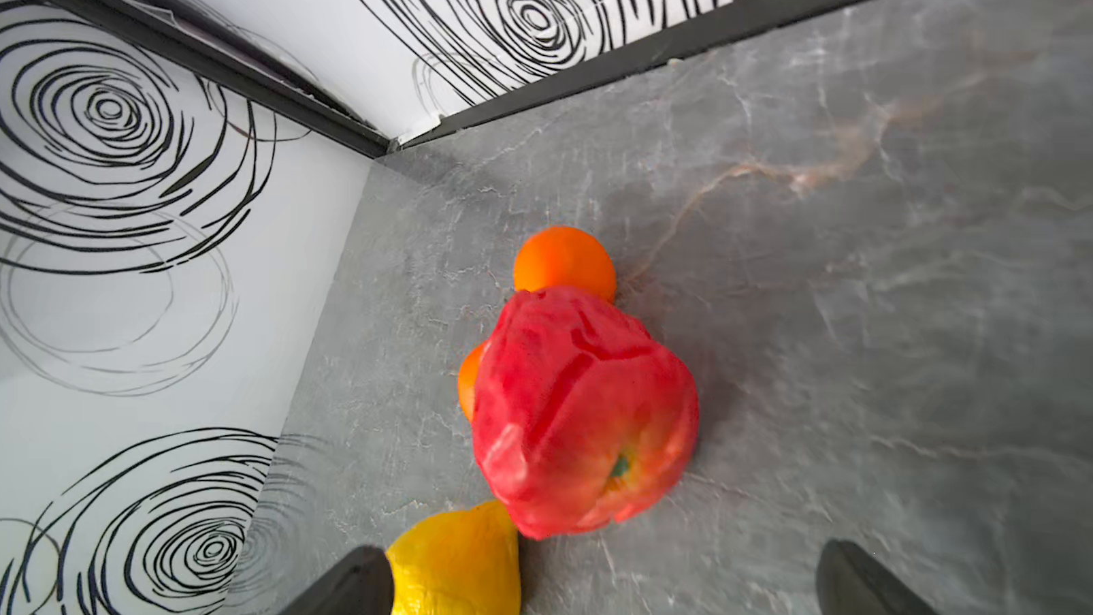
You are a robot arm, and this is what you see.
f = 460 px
For this image, determine the depth of the red apple near (587,399).
A. 4.7 inches
B. 2.9 inches
=> A
From this photo, how wide is the red apple near (587,399)?
A. 1.2 inches
B. 0.5 inches
C. 2.6 inches
D. 5.7 inches
=> C
Tell me the distance between the red apple near (587,399) and the yellow lemon near (456,609).
A. 1.8 inches
B. 4.1 inches
C. 19.6 inches
D. 8.9 inches
=> B
Find the depth of the yellow lemon near (456,609).
A. 3.0 inches
B. 6.5 inches
=> B
